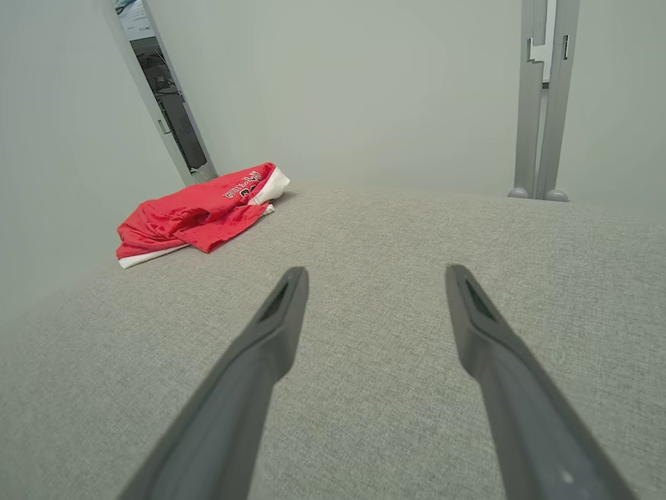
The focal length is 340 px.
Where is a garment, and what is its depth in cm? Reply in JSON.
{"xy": [197, 212], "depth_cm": 43.6}
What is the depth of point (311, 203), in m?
0.468
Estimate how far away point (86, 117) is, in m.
0.729
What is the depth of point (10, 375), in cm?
30.8
